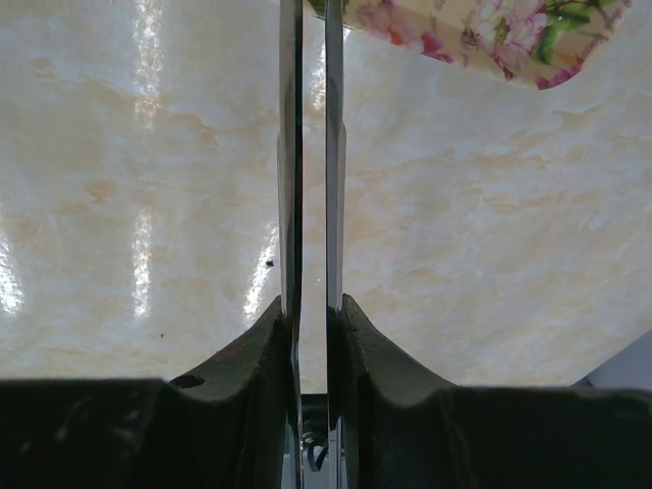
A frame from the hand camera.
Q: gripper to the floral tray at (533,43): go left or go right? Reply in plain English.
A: Relative to my fingers, the floral tray at (533,43) is on my right.
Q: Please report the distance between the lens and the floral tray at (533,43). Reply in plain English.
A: Seen from the camera, the floral tray at (533,43) lies at a depth of 175 mm.
